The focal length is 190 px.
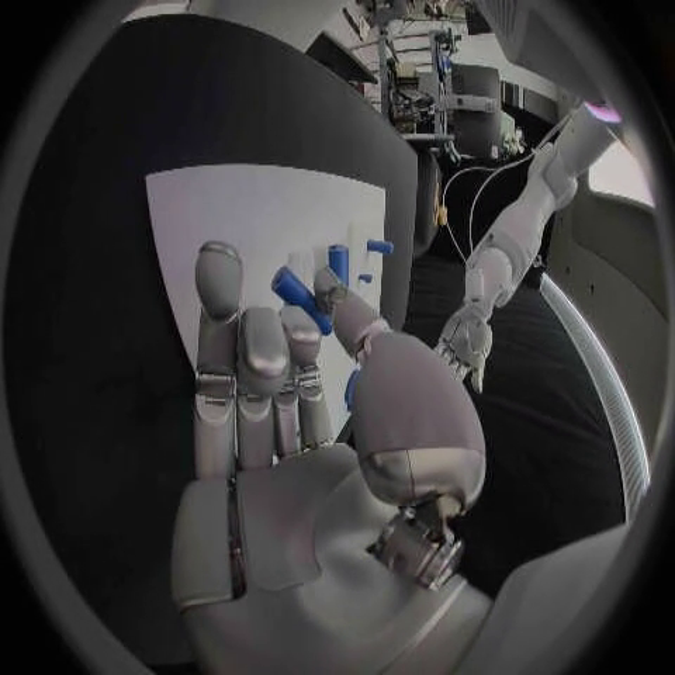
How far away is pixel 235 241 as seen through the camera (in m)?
0.12

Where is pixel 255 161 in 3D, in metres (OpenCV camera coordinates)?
(-0.063, -0.114, 0.120)

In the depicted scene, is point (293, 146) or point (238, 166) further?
point (293, 146)

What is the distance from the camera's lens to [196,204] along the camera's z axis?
0.301 ft

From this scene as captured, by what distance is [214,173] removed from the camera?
0.311ft

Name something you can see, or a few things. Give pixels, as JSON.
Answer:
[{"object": "small blue peg", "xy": [297, 294]}]

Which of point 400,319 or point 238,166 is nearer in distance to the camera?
point 238,166

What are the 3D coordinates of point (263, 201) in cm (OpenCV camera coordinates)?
(-5.7, -8.9, 13.4)

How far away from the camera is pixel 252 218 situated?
0.13 metres

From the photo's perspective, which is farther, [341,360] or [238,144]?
[341,360]

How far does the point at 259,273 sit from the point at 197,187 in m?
0.07

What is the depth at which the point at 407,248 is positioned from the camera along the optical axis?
598 mm

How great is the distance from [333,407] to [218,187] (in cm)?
30.6

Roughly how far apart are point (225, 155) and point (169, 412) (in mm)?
159

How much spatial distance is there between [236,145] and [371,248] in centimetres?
23.8

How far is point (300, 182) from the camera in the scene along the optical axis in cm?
16.0

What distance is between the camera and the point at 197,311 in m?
0.11

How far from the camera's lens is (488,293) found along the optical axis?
291 mm
